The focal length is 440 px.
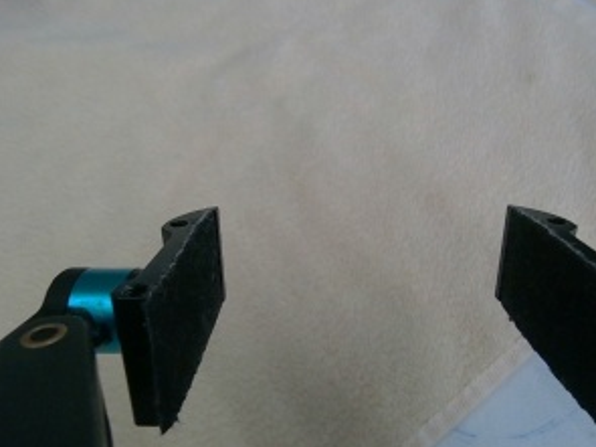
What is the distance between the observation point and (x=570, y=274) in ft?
0.259

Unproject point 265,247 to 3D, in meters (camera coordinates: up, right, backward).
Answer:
(-0.009, -0.012, -0.169)

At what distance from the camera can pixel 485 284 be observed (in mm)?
156

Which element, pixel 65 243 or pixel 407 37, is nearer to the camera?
pixel 65 243

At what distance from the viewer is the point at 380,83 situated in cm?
20.3

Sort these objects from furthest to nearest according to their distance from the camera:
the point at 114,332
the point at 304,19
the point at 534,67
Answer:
the point at 304,19, the point at 534,67, the point at 114,332

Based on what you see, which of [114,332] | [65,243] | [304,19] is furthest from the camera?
[304,19]

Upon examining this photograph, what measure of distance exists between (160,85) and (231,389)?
14.5cm

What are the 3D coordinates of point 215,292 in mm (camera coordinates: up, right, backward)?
(-16, -20, -106)

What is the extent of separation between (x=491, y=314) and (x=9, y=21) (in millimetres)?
284

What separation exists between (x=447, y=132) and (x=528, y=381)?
0.103m

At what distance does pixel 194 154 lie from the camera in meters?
0.192

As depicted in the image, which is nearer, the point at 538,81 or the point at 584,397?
the point at 584,397

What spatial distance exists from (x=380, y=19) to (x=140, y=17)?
0.129 metres

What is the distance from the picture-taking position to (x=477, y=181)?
17.5 cm

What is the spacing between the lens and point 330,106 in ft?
0.652

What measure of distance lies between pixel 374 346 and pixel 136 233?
10.2 cm

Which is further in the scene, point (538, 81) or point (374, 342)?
point (538, 81)

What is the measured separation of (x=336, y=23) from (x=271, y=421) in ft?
0.619

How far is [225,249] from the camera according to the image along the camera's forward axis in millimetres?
170

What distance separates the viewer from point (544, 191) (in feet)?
0.560

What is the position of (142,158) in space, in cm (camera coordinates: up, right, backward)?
(2.8, -6.8, -19.3)

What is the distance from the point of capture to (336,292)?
0.521ft
